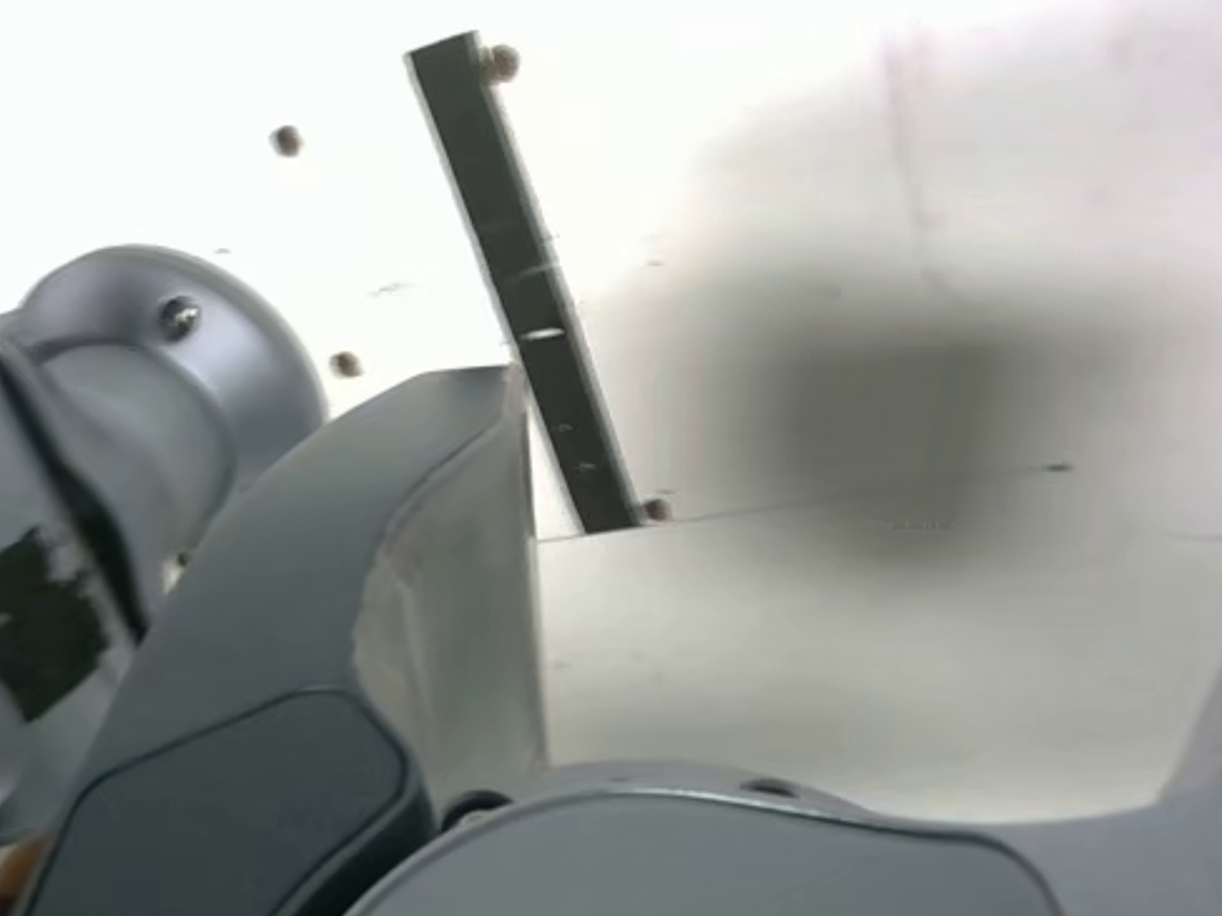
**How far away does the black strip at pixel (460, 109) sit from the point where this was shot, in centimeters?**
25.0 cm

**Does a 0.8 cm opening suffice to grasp the black strip at pixel (460, 109) across its width?**
no

**Give me a length estimate for the black strip at pixel (460, 109). (in centimeters)**
14.7 cm

